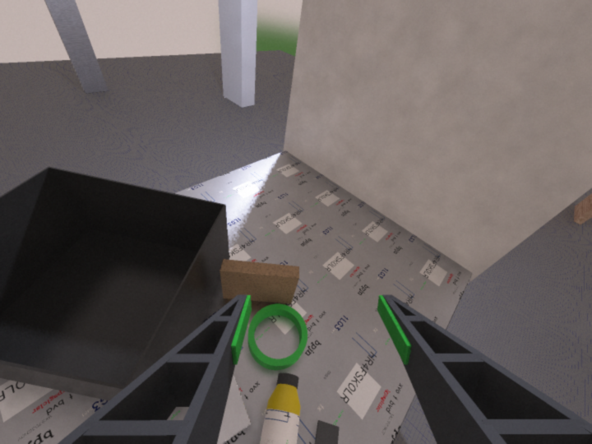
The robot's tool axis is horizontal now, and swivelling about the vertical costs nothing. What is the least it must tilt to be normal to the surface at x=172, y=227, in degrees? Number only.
0

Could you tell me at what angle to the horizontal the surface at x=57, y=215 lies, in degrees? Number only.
90

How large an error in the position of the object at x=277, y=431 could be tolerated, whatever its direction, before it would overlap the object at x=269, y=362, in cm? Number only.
1.0

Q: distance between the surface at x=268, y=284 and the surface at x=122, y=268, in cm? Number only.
27.5

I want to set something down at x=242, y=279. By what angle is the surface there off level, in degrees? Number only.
90

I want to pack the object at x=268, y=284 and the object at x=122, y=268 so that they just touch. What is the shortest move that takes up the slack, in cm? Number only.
1.5

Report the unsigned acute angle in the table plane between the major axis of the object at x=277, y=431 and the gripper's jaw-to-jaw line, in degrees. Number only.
81

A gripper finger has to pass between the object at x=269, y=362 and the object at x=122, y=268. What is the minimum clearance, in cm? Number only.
7.8

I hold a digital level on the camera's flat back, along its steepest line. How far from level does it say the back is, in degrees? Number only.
45

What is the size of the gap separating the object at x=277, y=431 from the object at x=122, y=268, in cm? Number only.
12.9

